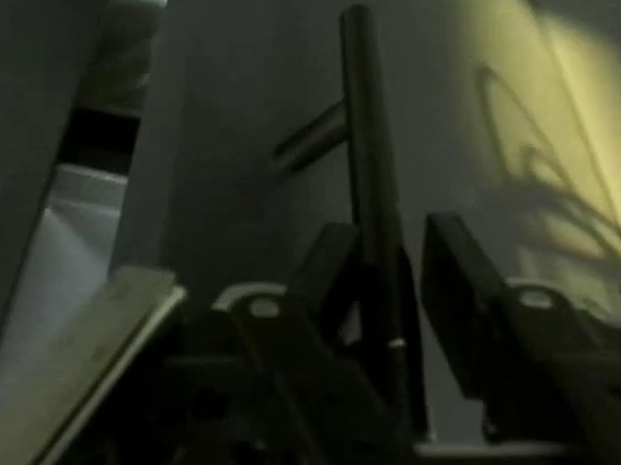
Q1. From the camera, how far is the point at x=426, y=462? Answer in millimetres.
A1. approx. 87 millimetres

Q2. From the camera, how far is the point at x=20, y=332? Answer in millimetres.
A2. approx. 293 millimetres

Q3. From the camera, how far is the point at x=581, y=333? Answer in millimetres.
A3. approx. 122 millimetres

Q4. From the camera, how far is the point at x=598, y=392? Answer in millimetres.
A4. approx. 100 millimetres

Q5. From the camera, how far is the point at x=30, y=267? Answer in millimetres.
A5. approx. 314 millimetres

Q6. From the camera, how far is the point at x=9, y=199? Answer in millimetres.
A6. approx. 333 millimetres

